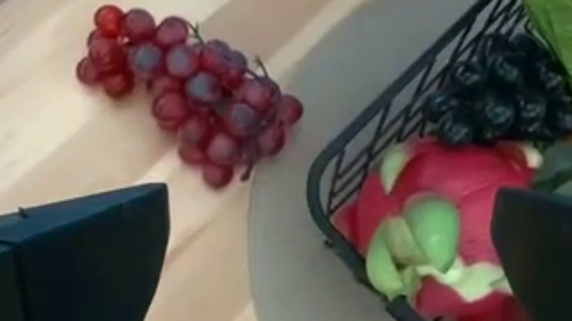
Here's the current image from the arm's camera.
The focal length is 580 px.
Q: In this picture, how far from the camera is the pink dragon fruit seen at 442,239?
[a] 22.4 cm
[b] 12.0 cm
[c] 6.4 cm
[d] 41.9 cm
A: [a]
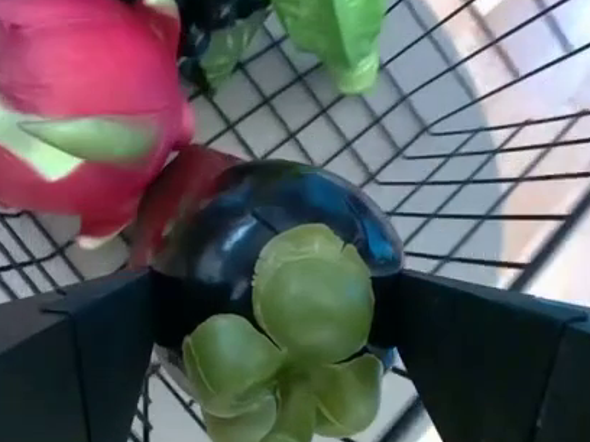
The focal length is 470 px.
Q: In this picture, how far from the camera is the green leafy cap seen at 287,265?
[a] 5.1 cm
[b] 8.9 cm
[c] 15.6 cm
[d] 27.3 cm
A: [b]
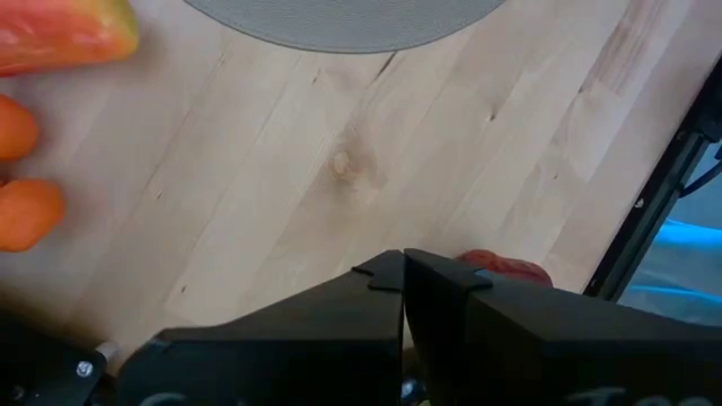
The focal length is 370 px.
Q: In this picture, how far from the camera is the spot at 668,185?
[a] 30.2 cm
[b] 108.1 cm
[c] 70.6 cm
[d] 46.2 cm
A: [a]
